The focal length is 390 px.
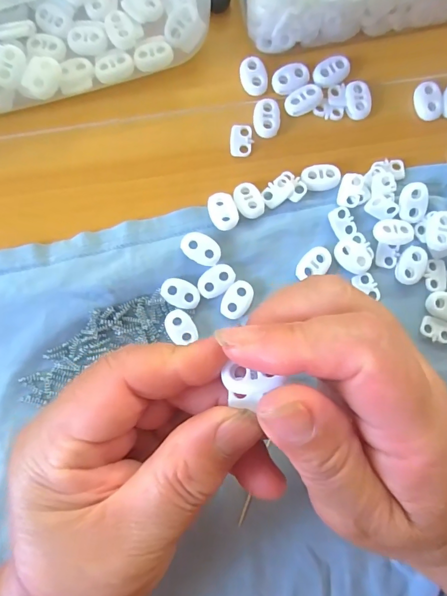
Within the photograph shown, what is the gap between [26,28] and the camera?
0.220 m

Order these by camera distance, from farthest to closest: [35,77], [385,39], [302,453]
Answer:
[385,39], [35,77], [302,453]

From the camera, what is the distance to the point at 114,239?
224 mm

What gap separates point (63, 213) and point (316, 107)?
0.529 feet

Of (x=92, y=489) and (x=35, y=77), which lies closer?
(x=92, y=489)

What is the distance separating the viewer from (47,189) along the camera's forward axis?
0.759 ft

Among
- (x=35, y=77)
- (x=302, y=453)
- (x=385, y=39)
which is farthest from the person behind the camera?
(x=385, y=39)

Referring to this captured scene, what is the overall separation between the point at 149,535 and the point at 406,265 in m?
0.187

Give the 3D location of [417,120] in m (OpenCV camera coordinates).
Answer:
(0.115, -0.105, 0.233)

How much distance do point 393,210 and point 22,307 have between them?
21.5cm

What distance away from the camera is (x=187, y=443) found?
12.0cm

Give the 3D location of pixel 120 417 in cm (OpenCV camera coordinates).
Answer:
(-3.1, 3.7, 12.1)

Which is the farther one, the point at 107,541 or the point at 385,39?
the point at 385,39

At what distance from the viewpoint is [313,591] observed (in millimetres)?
217

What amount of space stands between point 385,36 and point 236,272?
0.167 meters

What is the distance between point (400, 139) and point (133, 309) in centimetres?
18.6

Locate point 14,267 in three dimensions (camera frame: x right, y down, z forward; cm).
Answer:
(-11.7, -1.7, 22.0)

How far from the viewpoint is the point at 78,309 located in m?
0.218

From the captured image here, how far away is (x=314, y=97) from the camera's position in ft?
0.745

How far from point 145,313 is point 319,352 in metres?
0.134

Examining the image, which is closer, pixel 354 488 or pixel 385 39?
pixel 354 488

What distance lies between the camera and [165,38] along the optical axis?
22.1cm

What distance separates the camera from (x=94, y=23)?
0.722ft
